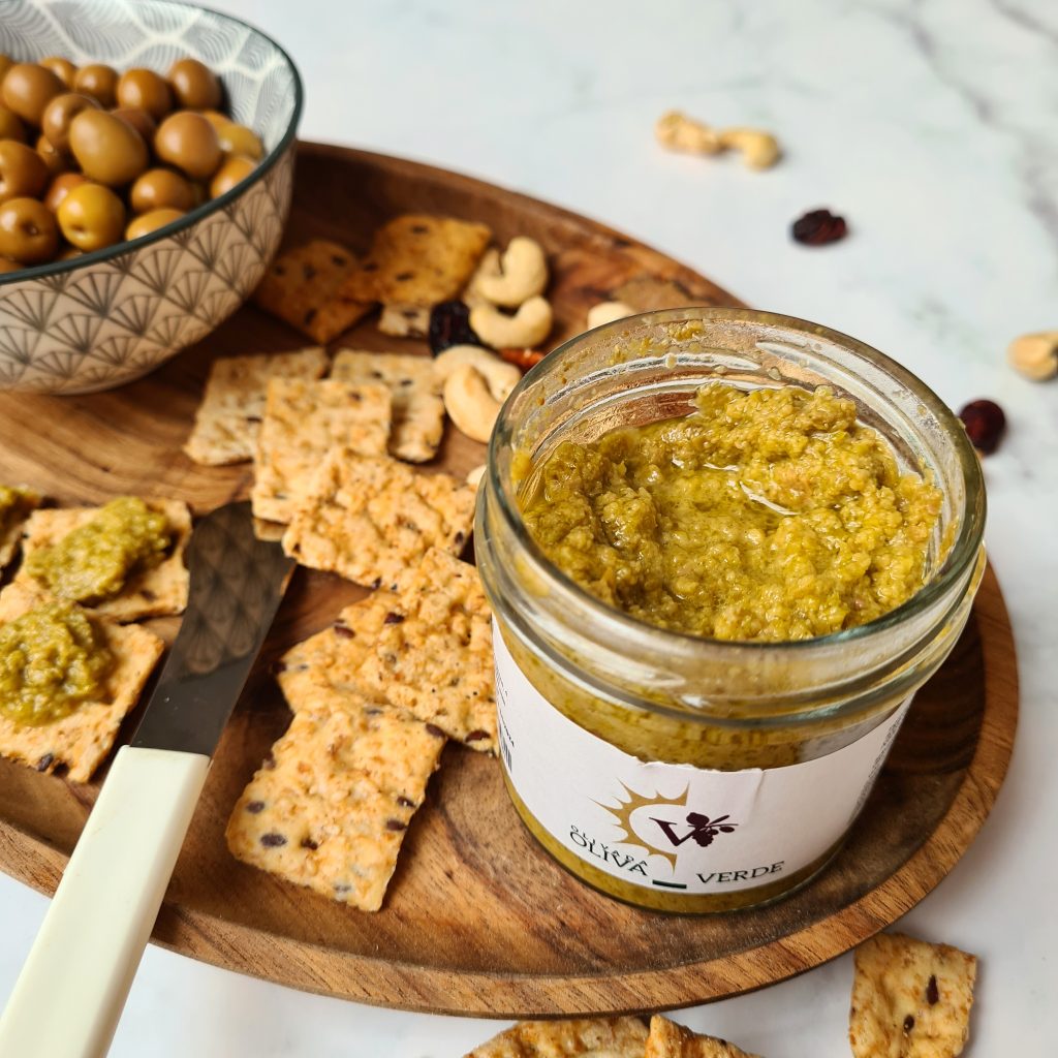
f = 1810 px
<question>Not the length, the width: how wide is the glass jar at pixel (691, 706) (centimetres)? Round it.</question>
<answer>7 centimetres.</answer>
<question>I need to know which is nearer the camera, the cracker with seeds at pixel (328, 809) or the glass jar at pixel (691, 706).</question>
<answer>The glass jar.</answer>
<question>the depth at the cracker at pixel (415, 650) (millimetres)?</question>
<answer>323 millimetres.</answer>
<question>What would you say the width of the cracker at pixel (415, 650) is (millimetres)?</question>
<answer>35 millimetres.</answer>
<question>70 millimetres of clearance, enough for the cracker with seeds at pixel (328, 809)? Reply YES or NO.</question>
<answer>YES.</answer>
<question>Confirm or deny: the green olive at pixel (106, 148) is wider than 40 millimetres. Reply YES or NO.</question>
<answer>NO.</answer>
